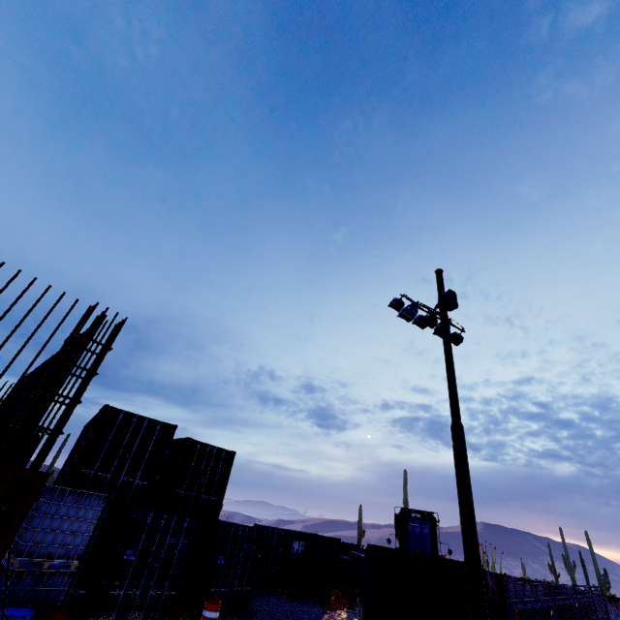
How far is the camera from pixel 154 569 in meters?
9.21

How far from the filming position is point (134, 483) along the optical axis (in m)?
9.73

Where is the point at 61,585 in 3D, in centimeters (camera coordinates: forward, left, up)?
(641, 514, -570)

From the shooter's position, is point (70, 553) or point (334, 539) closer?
point (70, 553)

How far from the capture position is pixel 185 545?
999cm

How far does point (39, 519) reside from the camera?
6438 mm

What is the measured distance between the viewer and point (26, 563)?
659cm

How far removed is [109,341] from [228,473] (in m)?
9.94

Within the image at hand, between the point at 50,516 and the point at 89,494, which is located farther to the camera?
the point at 89,494

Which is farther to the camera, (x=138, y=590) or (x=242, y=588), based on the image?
(x=242, y=588)

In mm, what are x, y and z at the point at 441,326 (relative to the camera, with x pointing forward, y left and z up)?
(10297, -4360, -563)

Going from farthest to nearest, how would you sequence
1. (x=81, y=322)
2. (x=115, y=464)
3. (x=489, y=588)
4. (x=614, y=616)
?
(x=489, y=588), (x=614, y=616), (x=115, y=464), (x=81, y=322)

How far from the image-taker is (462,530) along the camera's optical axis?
7.11 m

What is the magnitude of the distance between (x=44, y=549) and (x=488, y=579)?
77.8ft

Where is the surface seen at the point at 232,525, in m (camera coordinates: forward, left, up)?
(11.70, 2.94, -8.14)

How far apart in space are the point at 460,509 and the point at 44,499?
30.7ft

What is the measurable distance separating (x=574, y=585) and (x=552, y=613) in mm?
4443

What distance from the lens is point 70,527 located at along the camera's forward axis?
22.1 feet

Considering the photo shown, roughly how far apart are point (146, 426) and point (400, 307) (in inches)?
385

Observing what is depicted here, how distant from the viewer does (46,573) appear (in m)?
6.30

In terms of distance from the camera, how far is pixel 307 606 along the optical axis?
1398 centimetres

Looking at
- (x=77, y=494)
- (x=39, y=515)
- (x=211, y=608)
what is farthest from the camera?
(x=211, y=608)

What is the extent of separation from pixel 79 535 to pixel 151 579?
3728mm
